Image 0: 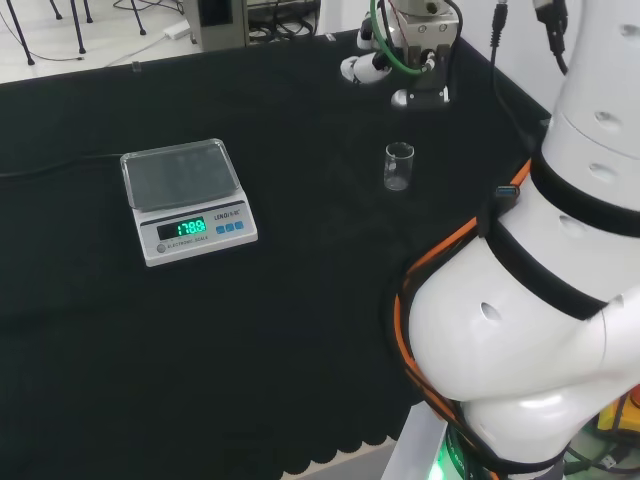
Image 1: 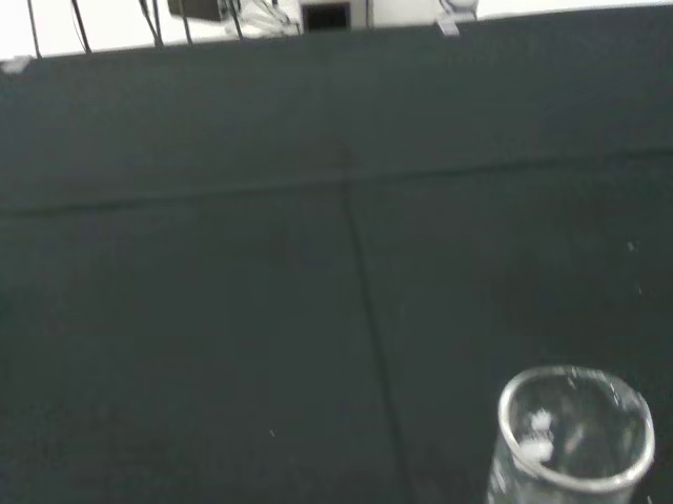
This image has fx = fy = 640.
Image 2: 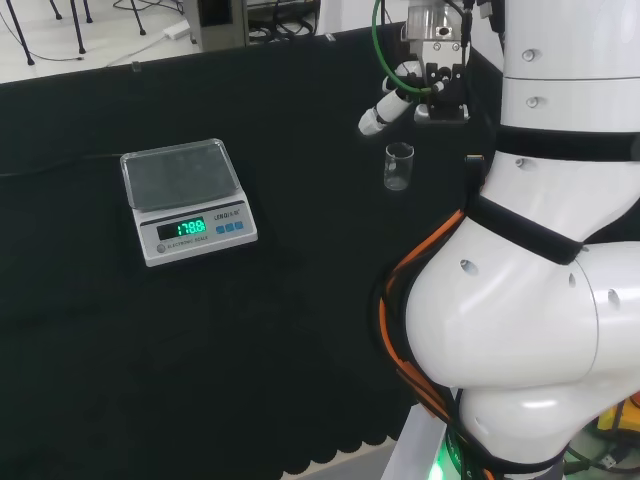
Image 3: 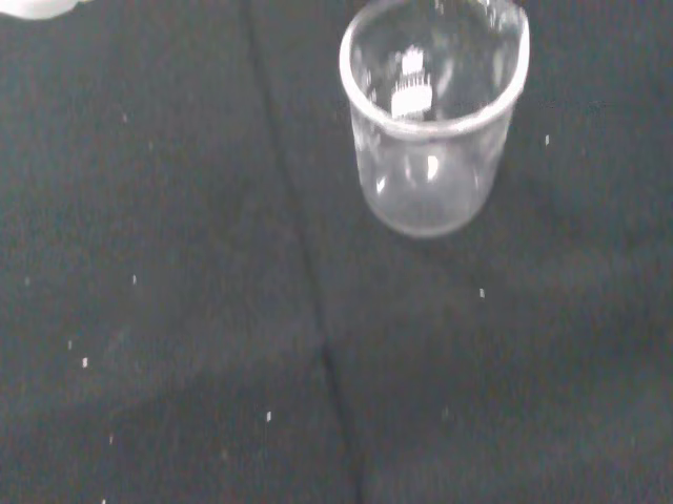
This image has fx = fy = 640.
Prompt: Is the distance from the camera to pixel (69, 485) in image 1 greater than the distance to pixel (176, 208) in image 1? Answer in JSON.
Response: {"answer": false}

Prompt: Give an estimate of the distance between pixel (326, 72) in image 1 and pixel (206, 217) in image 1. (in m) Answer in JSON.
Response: {"answer_m": 0.261}

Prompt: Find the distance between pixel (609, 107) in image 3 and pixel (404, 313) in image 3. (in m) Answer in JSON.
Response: {"answer_m": 0.122}

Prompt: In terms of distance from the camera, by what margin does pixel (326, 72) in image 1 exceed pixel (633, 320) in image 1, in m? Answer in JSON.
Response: {"answer_m": 0.283}

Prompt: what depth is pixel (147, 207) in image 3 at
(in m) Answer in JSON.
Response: {"answer_m": 0.264}

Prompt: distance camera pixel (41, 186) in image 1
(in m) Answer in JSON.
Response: {"answer_m": 0.506}

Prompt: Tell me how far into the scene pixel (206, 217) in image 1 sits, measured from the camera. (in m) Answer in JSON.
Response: {"answer_m": 0.465}

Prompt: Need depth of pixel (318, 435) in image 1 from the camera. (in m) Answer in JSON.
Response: {"answer_m": 0.318}

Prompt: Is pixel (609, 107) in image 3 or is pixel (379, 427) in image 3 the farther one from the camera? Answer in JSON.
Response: {"answer": "pixel (609, 107) in image 3"}

